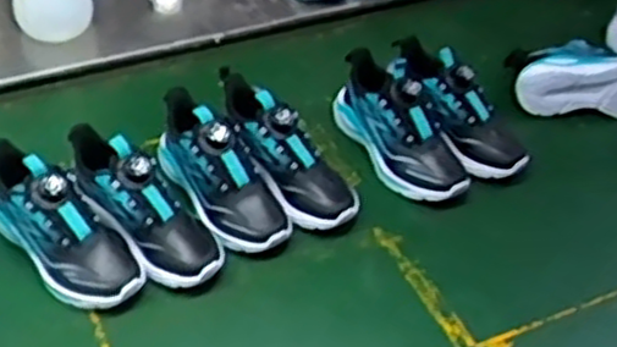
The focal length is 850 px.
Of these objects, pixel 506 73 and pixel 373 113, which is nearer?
pixel 373 113

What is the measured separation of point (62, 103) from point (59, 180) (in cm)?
28.0

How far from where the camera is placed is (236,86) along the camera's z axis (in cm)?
105.9

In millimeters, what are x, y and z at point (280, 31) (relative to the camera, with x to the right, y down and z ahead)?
(-42, -212, 1269)

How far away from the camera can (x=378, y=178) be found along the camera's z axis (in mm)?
1080

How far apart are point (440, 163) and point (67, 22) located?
22.46 inches

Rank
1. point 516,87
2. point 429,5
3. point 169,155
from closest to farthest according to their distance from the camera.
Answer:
point 169,155, point 516,87, point 429,5

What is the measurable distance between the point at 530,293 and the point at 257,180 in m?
0.372

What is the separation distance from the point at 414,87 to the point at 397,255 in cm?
21.4

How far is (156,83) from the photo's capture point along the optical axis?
120.7 centimetres

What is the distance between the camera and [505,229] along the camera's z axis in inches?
42.07

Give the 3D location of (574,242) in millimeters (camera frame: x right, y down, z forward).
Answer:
(333, 86, 1065)

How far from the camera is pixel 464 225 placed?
3.503 feet

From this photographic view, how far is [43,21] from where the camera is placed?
121.3 centimetres

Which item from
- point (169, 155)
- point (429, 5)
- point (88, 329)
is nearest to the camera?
point (88, 329)

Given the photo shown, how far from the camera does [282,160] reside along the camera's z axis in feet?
3.336

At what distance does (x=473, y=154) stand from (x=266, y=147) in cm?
26.6

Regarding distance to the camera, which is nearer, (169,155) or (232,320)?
(232,320)

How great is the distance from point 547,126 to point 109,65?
609mm

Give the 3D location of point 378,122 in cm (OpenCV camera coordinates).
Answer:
(8.8, -6.4, 107.2)

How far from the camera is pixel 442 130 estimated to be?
1072 mm

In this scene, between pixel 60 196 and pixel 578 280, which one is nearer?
pixel 60 196

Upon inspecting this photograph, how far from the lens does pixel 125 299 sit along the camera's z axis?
0.930m
